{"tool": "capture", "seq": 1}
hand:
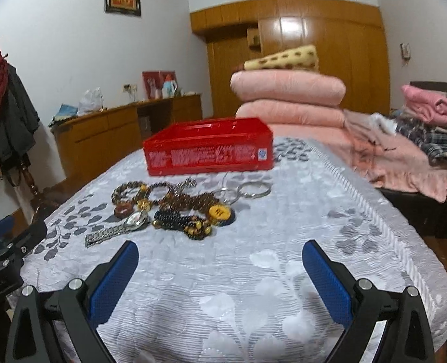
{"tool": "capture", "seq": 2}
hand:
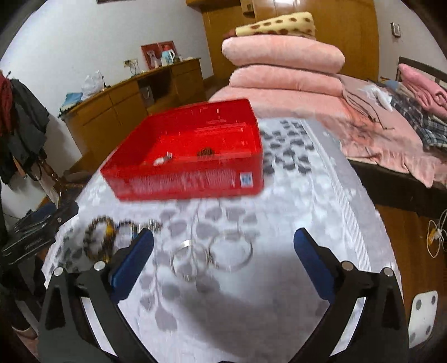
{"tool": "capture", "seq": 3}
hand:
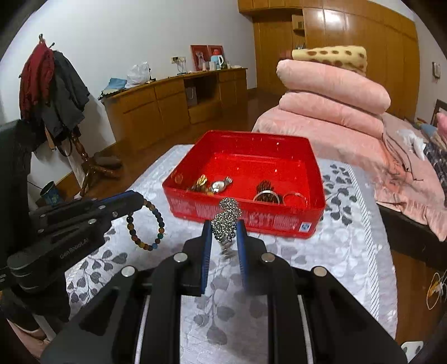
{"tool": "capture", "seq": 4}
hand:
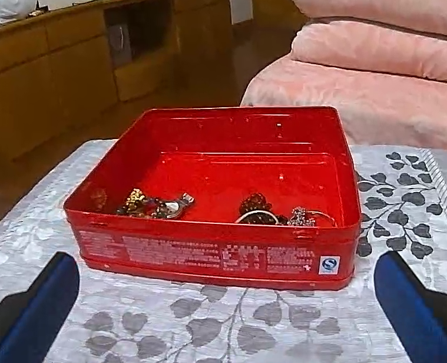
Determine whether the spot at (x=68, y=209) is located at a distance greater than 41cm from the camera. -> Nope.
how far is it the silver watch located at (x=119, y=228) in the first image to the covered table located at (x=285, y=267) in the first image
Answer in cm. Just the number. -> 20
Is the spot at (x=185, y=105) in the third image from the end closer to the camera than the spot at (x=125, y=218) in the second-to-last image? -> Nope.
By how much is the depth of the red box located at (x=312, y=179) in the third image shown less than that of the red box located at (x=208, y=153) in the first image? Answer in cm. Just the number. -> 6
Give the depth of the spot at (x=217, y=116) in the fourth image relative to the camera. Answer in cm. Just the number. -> 46
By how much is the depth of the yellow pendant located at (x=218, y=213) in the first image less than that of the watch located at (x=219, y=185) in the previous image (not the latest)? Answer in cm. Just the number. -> 11
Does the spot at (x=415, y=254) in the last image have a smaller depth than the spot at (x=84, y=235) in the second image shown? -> Nope.
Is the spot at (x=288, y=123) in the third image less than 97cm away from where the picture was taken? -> Yep.
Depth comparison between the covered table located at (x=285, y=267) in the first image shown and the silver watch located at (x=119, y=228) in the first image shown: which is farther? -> silver watch
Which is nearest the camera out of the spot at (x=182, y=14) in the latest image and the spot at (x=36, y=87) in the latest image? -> spot at (x=36, y=87) in the latest image
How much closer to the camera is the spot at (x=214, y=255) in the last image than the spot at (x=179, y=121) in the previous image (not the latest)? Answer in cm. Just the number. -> 148
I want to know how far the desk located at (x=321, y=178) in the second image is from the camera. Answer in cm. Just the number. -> 23
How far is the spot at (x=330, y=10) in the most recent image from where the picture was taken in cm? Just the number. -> 87
